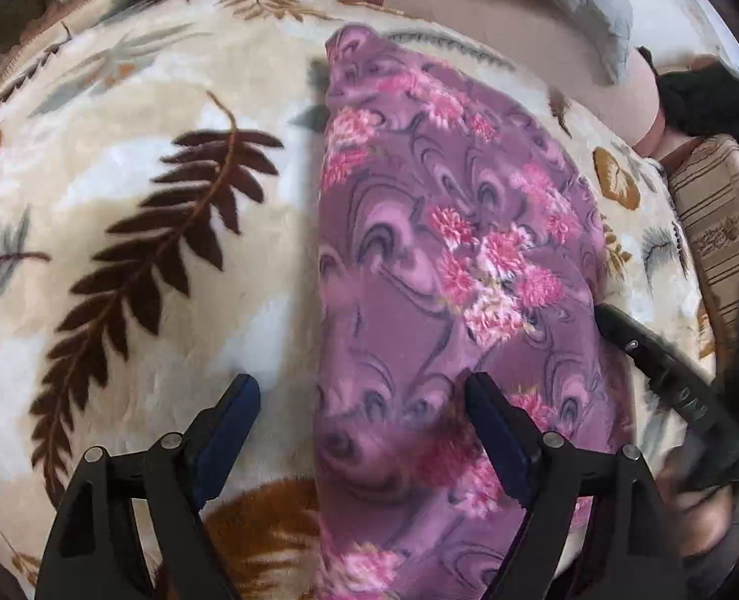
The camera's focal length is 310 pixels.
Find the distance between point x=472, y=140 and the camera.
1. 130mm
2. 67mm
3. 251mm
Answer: 1. 130mm
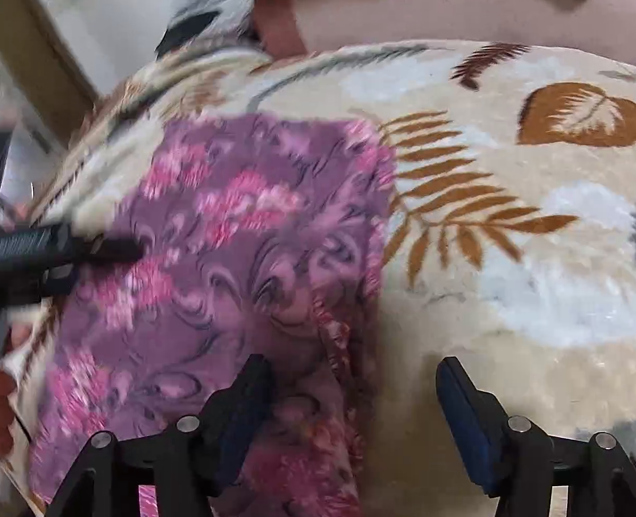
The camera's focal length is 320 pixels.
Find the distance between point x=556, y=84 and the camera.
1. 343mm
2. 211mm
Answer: 2. 211mm
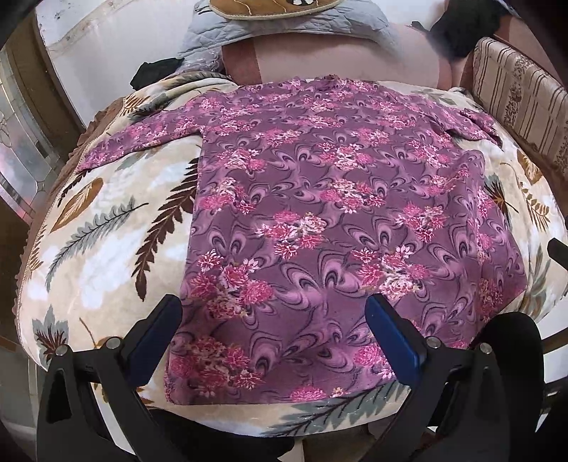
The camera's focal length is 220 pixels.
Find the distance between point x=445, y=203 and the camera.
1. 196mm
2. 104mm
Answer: 1. 196mm
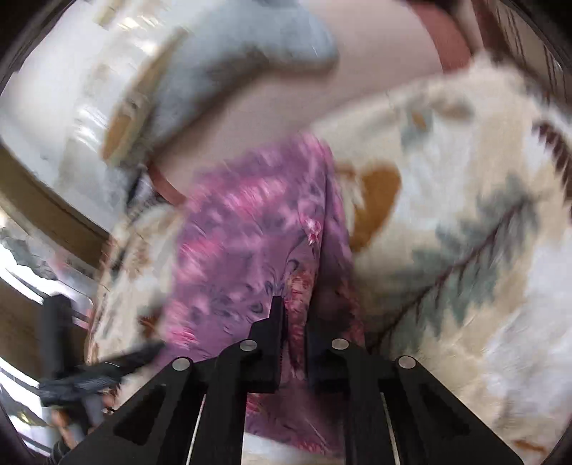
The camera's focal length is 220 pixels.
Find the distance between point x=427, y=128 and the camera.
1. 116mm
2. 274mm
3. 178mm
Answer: 3. 178mm
